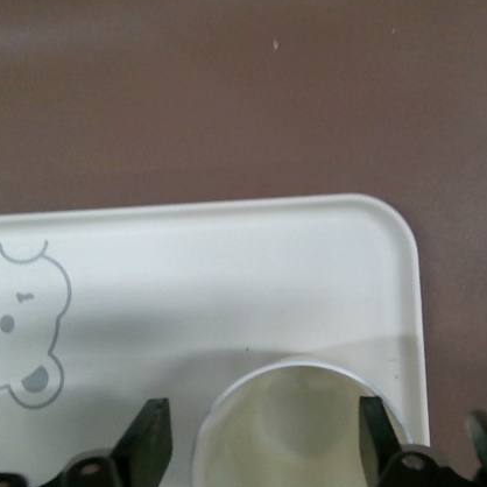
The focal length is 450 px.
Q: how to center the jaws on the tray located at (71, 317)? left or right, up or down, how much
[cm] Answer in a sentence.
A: Move 10.7 cm left and 1.5 cm up to align with the tray.
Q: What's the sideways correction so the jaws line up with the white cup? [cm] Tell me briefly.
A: About 0.3 cm right, I think.
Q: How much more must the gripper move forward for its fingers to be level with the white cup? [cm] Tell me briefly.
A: 5.0 cm forward.
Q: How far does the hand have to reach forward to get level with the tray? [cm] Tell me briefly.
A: 7.9 cm.
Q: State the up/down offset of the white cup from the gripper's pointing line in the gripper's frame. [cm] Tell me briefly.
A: Should be 4.8 cm down.
